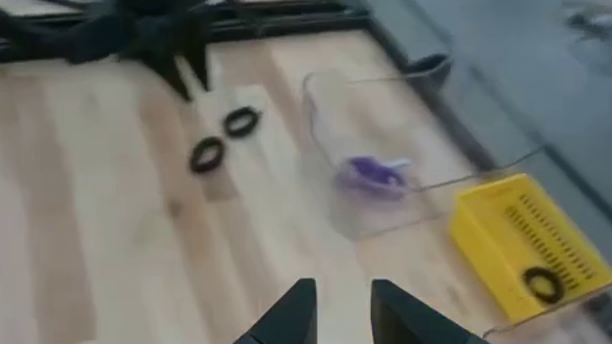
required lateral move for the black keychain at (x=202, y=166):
left
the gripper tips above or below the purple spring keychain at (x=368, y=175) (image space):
below
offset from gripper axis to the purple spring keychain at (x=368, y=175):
6.6 cm to the right, 7.7 cm down
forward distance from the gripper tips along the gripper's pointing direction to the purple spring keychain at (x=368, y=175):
40.8 cm
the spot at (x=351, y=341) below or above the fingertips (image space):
below
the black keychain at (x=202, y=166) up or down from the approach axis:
down
